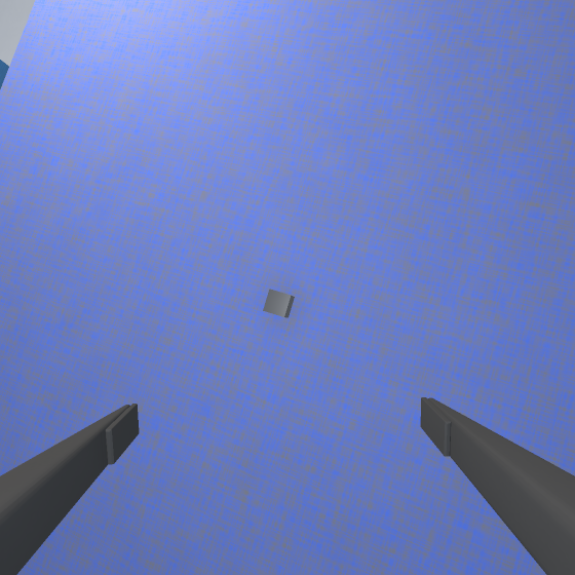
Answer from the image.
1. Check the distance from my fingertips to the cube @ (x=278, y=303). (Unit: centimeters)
25.7
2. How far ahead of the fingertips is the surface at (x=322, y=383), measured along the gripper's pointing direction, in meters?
0.254
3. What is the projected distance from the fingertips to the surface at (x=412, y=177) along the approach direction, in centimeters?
28.6
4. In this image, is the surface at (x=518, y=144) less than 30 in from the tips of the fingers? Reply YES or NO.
YES
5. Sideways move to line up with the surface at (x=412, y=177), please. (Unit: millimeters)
161 right
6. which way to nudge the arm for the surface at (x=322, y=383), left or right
right
